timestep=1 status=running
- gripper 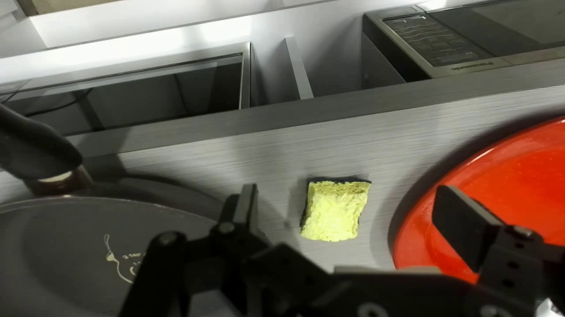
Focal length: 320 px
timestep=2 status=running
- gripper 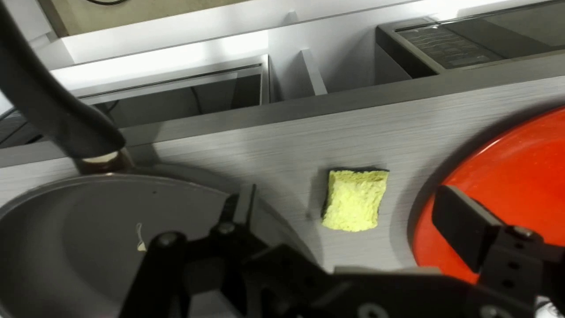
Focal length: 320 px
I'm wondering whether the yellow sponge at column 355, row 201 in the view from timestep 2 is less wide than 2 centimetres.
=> No
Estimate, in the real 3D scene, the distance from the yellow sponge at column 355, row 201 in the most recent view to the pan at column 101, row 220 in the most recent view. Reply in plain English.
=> In the real scene, the yellow sponge at column 355, row 201 in the most recent view and the pan at column 101, row 220 in the most recent view are separated by 24.8 centimetres, point to point.
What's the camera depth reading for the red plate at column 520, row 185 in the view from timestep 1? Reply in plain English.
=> From where the picture was taken, the red plate at column 520, row 185 in the view from timestep 1 is about 29.2 centimetres away.
